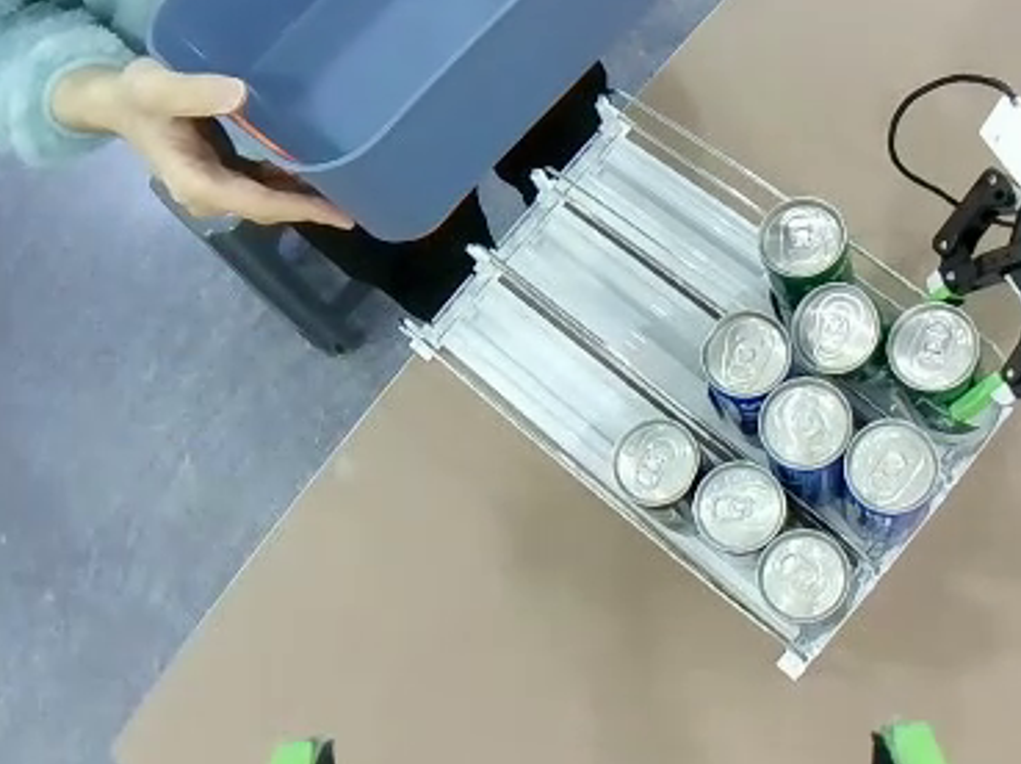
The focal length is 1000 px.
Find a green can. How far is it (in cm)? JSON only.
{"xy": [803, 239], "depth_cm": 55.2}
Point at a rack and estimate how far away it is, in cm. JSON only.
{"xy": [576, 328], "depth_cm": 72.9}
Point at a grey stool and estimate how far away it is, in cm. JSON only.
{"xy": [322, 333], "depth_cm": 172.5}
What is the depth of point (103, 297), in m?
1.979
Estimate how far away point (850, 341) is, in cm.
53.6
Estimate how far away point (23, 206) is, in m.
2.121
